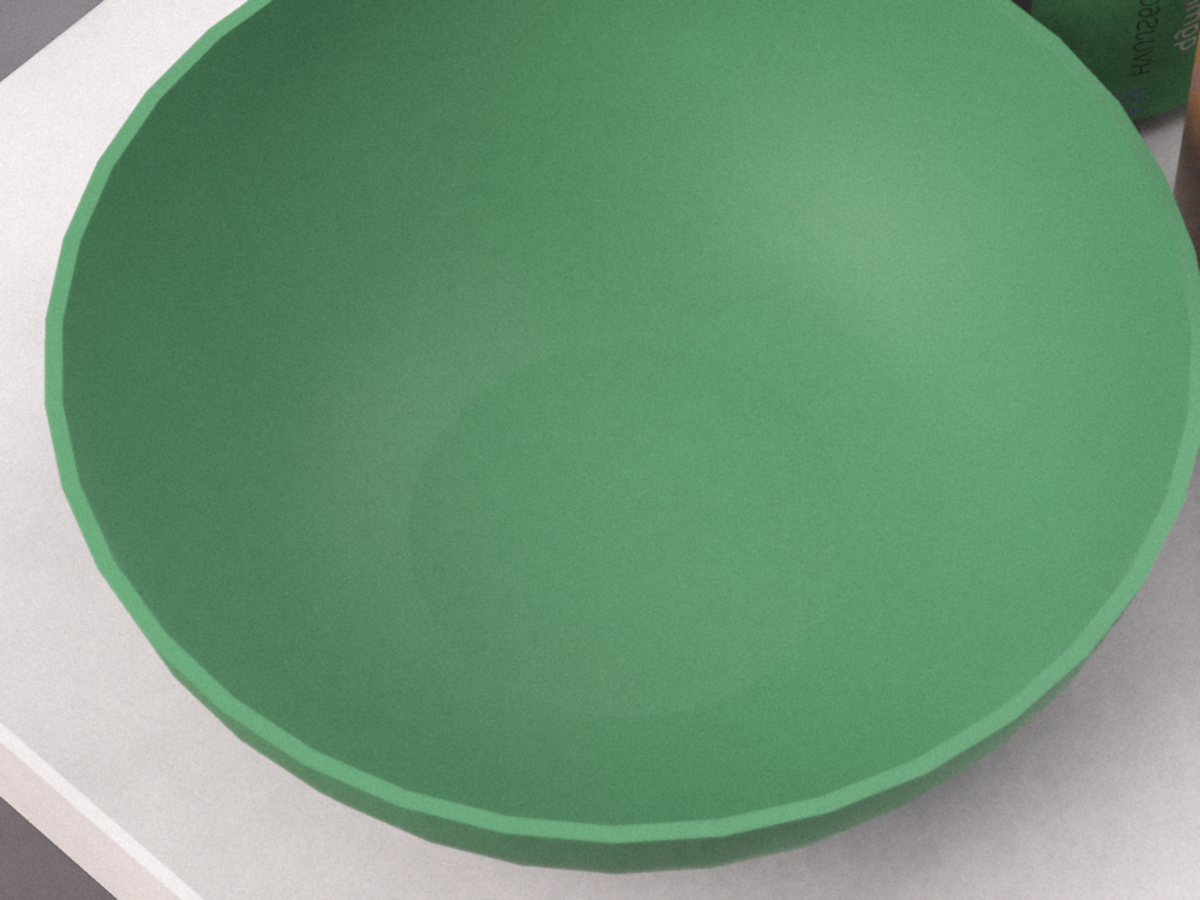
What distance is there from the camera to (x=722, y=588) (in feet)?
2.494

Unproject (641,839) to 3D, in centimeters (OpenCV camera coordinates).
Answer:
(0.6, 6.0, 66.3)

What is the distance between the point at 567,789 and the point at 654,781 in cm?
1.5

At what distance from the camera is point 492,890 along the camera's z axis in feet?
2.403

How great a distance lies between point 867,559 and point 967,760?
89mm

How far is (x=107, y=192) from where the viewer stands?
73.5 cm

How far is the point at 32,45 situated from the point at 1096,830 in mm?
354

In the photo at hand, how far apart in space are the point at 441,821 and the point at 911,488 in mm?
138

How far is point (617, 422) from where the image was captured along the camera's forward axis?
780mm

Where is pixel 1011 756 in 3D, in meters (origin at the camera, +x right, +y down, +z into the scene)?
(0.071, 0.053, 0.746)

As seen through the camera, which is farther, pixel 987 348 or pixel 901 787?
pixel 987 348

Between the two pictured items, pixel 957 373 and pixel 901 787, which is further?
pixel 957 373

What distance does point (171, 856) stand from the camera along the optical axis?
737 mm

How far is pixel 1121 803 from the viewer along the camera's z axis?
0.740 meters

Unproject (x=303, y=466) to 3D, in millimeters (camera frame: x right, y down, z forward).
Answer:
(-53, 3, 768)

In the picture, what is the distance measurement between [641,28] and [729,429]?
75 millimetres

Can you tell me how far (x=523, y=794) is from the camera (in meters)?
0.727

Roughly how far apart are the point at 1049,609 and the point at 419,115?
151mm

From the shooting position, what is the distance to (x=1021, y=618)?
0.732 m

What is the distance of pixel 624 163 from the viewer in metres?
0.793
